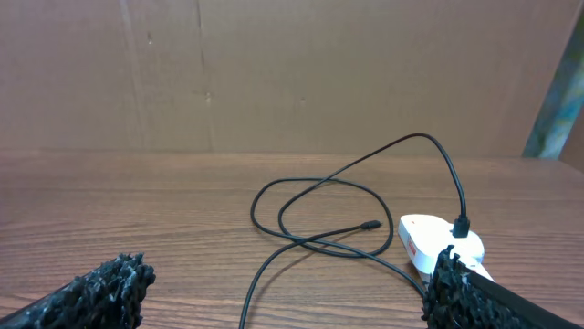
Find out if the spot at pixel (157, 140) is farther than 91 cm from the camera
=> no
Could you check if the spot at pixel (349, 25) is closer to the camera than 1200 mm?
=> yes
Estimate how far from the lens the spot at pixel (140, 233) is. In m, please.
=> 0.395 m
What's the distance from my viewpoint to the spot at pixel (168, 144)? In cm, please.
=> 64.2 cm
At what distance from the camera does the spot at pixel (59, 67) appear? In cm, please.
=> 58.1 cm
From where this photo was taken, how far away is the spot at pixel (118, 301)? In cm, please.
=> 8.0 cm
